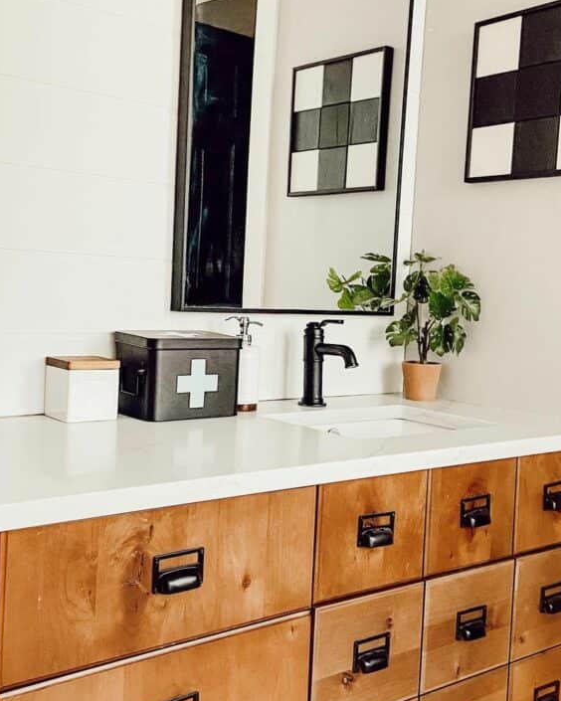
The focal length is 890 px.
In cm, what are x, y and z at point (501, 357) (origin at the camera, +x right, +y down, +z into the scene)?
(53, 2, 216)

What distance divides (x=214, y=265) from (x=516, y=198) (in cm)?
74

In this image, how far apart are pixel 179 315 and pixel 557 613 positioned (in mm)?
1029

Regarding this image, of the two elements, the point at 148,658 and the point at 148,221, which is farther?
the point at 148,221

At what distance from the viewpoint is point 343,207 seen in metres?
2.18

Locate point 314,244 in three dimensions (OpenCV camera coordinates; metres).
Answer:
(0.08, -0.25, 2.12)

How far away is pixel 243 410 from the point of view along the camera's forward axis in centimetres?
190

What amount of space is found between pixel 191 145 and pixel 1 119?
1.38ft

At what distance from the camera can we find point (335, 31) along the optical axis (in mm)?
2113

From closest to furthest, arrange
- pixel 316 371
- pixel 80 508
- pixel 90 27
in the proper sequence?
pixel 80 508
pixel 90 27
pixel 316 371

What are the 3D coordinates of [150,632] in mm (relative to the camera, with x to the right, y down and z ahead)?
(-184, 400, 1251)

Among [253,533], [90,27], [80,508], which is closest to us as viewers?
[80,508]

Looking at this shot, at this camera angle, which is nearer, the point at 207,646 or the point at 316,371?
the point at 207,646

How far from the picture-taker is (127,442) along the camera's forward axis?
148 cm

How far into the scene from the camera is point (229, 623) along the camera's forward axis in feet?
4.40

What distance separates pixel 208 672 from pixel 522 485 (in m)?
0.79

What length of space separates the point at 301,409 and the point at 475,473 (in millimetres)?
465

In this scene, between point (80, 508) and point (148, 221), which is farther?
point (148, 221)

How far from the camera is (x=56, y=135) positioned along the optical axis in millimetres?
1701

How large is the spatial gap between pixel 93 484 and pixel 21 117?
0.81 meters

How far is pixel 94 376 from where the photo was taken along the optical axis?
1.66m

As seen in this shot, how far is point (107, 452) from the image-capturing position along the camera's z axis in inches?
54.9

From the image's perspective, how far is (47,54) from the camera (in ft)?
5.49
